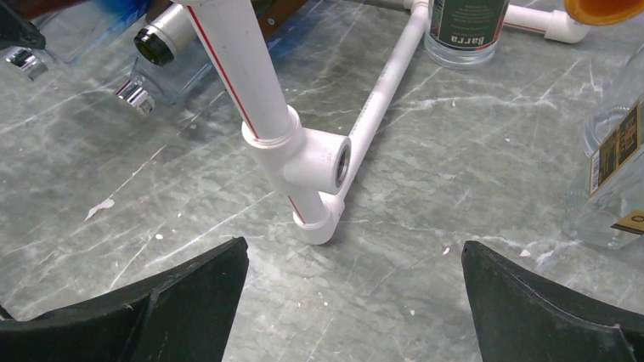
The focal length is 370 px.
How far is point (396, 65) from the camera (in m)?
0.44
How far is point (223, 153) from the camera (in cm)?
42.3
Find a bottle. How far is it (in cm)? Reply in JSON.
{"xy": [461, 36], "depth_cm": 42.1}
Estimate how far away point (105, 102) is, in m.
0.47
